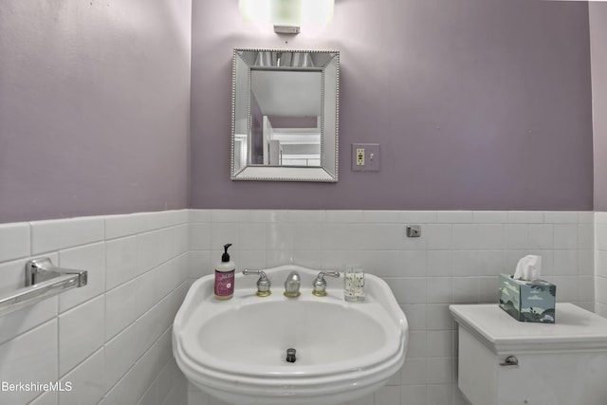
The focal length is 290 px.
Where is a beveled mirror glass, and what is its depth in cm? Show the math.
Position in the image: (285, 115)
Edge pixels: (284, 180), (285, 49)
Apparent size = sqrt((285 - 284)^2 + (180 - 49)^2) = 131 px
Physical size ≈ 46.1 cm
Depth = focal length * physical size / apparent size = 290 * 46.1 / 131 = 102.1 cm
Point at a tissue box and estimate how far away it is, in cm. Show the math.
Position in the image: (527, 299)
Edge pixels: (500, 288), (554, 311)
Apparent size = sqrt((554 - 500)^2 + (311 - 288)^2) = 59 px
Physical size ≈ 17.8 cm
Depth = focal length * physical size / apparent size = 290 * 17.8 / 59 = 87.5 cm
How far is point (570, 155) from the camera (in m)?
1.08
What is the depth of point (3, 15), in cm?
47.2
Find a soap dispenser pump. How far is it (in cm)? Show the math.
Position in the image: (225, 276)
Edge pixels: (223, 299), (227, 244)
Apparent size = sqrt((227 - 223)^2 + (299 - 244)^2) = 55 px
Physical size ≈ 17.4 cm
Depth = focal length * physical size / apparent size = 290 * 17.4 / 55 = 91.7 cm
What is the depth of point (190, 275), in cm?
101.9
